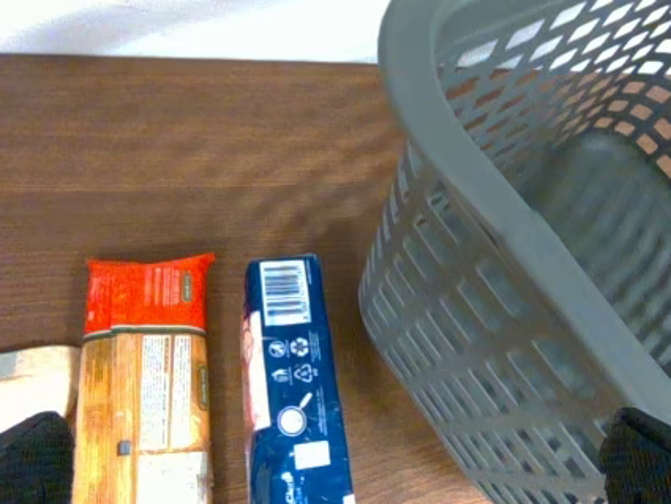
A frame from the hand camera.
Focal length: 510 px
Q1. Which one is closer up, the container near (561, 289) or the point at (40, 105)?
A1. the container near (561, 289)

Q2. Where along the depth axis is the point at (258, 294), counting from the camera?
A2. around 0.343m

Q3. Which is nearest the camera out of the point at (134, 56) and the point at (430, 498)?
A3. the point at (430, 498)

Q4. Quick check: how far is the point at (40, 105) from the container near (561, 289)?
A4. around 0.468m

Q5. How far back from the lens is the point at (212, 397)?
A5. around 0.379m

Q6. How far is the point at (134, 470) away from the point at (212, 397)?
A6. around 0.074m

